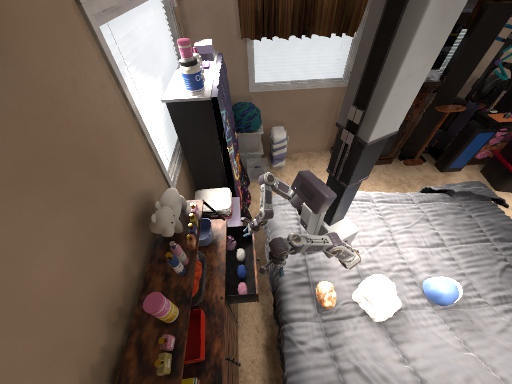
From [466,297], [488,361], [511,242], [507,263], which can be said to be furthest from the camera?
[511,242]

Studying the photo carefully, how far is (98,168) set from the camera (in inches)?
30.89

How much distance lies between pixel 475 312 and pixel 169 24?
9.912 ft

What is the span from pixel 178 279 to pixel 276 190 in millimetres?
714

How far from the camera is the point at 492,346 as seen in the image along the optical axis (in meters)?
1.11

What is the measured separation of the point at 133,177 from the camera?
1.02m

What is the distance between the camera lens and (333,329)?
1.23 metres

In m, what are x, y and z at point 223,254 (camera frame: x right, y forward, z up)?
(-0.204, 1.321, -0.393)

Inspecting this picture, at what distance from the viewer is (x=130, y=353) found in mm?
817

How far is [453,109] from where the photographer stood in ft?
8.20

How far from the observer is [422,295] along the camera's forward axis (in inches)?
53.63

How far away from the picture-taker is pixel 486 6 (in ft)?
6.45

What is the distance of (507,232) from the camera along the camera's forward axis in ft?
5.40

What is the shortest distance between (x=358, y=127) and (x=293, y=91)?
2253 mm

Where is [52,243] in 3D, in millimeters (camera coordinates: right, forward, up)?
(-567, 585, -143)

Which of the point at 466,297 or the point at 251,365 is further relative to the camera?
the point at 251,365

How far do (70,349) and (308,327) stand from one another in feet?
3.65

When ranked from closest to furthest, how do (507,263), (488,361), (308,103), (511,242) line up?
(488,361), (507,263), (511,242), (308,103)

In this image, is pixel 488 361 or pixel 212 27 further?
pixel 212 27

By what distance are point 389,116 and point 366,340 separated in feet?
3.99

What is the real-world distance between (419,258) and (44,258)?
2.01 m

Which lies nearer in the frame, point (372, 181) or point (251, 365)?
point (251, 365)

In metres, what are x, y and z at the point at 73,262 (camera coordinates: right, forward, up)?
(-0.563, 0.649, -0.218)
